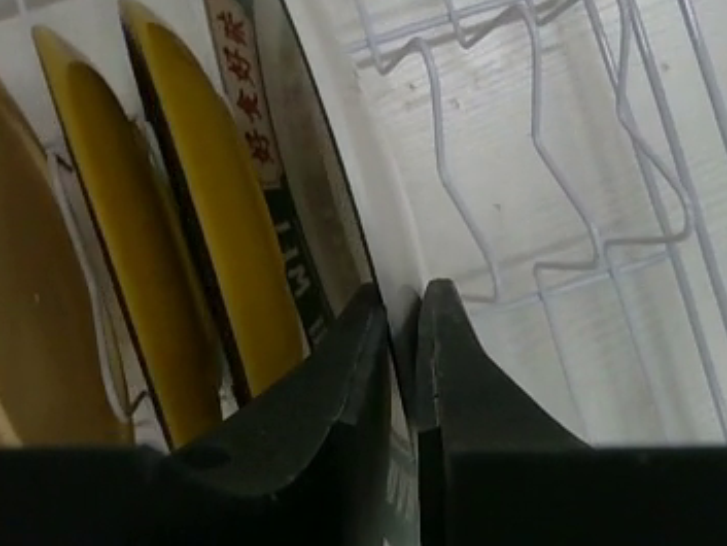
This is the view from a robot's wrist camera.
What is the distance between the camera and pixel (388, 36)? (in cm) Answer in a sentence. Pixel (388, 36) is at a depth of 31.7 centimeters.
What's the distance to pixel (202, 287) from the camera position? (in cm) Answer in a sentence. From the lens, pixel (202, 287) is about 18.7 centimeters away.
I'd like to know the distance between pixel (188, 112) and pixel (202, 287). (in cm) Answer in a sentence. The Euclidean distance from pixel (188, 112) to pixel (202, 287) measures 3.9 centimeters.
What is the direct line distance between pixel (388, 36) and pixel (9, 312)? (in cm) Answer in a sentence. As the crow flies, pixel (388, 36) to pixel (9, 312) is 18.5 centimeters.
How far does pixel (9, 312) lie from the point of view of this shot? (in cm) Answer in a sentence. The estimated depth of pixel (9, 312) from the camera is 19.1 centimeters.
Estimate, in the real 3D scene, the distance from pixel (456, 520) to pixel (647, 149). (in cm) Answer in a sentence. The real-world distance between pixel (456, 520) and pixel (647, 149) is approximately 31.0 centimeters.
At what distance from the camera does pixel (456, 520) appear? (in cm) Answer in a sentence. The estimated depth of pixel (456, 520) from the camera is 3.3 centimeters.
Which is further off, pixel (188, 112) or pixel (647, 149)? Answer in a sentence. Comparing pixel (188, 112) with pixel (647, 149), the object at greater depth is pixel (647, 149).
